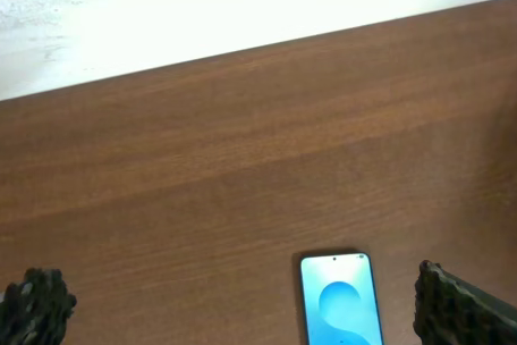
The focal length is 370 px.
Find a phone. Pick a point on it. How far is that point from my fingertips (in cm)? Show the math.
Where the fingertips would meet: pixel (240, 288), depth ≈ 9.5 cm
Phone: pixel (338, 282), depth ≈ 37.9 cm
Forward = object depth − fingertip depth = 37.9 − 9.5 = 28.4 cm
Right of the fingertips ≈ 9.8 cm
Down from the fingertips ≈ 9.4 cm
Distance = √(forward² + right² + down²) = √(28.4² + 9.8² + 9.4²) = 31.5 cm
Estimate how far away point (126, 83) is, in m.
0.446
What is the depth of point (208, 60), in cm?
45.8
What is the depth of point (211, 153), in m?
0.423
